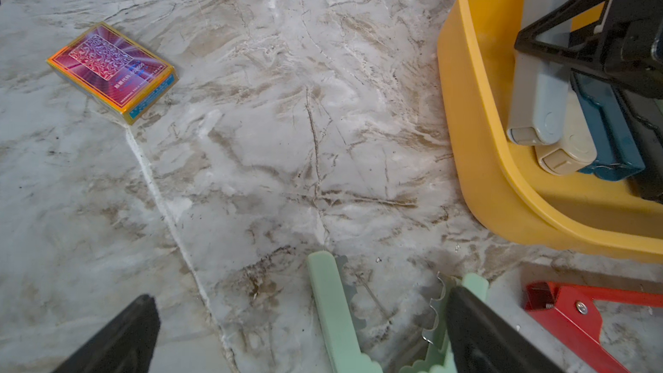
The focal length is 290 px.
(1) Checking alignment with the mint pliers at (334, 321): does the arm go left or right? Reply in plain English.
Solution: The side of the gripper that the mint pliers at (334, 321) is on is the right.
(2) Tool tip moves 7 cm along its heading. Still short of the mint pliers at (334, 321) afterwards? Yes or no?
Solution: no
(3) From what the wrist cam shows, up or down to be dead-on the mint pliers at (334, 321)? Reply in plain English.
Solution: For pointing at the mint pliers at (334, 321), the required shift in the wrist image is down.
